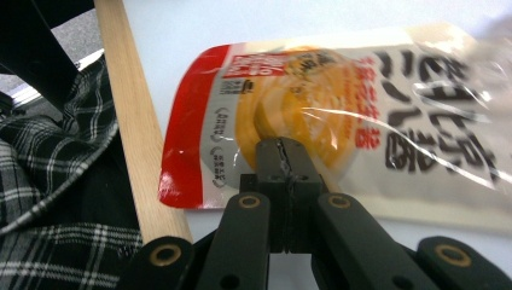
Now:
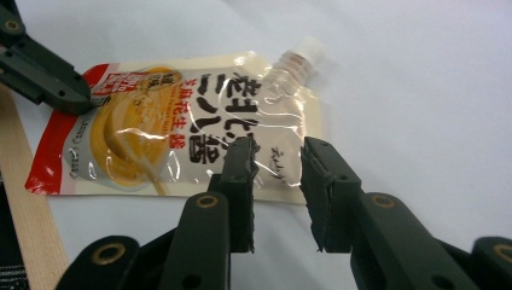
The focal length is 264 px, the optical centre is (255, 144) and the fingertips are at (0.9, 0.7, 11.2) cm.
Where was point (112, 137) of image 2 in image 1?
[270, 130]
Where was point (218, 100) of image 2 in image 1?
[410, 85]
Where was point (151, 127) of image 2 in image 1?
[326, 116]
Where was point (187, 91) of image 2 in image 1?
[366, 70]
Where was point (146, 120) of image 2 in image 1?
[316, 106]
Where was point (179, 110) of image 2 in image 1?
[363, 95]
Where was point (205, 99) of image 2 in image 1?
[392, 84]
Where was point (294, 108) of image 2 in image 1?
out of view
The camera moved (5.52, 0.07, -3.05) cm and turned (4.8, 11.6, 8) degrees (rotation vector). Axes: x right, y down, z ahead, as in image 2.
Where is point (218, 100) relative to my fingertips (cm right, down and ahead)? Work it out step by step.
In image 1: (410, 85)
Lens distortion: small
Without the rotation = (410, 85) rotated by (-4.8, -11.6, -8) degrees = (336, 97)
Disparity in x = 336 − 218 = 118 px
Pixels from centre = 336 − 255 = 81 px
Depth = (focal length × move right − pixels from centre × move ahead) / disparity = (264 × 5.52 − 81 × (-3.05)) / 118 = (1457.28 − (-247.05)) / 118 = 1704.33 / 118 = 14.4 cm
Right of the camera = (x − centre x) × depth / focal length = (218 − 255) × 14.4 / 264 = -2.0 cm
Down from the camera = (y − centre y) × depth / focal length = (100 − 144) × 14.4 / 264 = -2.4 cm
Offset = (right, down, depth) − fingertips = (-2.0, -2.4, 14.4) − (0.9, 0.7, 11.2) = (-2.9, -3.1, 3.2) cm
Between the fingers? no
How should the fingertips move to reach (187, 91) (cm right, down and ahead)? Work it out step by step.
In image 1: (366, 70)
Lens distortion: small
Without the rotation = (366, 70) rotated by (-4.8, -11.6, -8) degrees = (297, 87)
Disparity in x = 297 − 187 = 110 px
Pixels from centre = 297 − 255 = 42 px
Depth = (focal length × move right − pixels from centre × move ahead) / disparity = (264 × 5.52 − 42 × (-3.05)) / 110 = (1457.28 − (-128.1)) / 110 = 1585.38 / 110 = 14.4 cm
Right of the camera = (x − centre x) × depth / focal length = (187 − 255) × 14.4 / 264 = -3.7 cm
Down from the camera = (y − centre y) × depth / focal length = (91 − 144) × 14.4 / 264 = -2.9 cm
Offset = (right, down, depth) − fingertips = (-3.7, -2.9, 14.4) − (0.9, 0.7, 11.2) = (-4.6, -3.6, 3.2) cm
Between the fingers? no
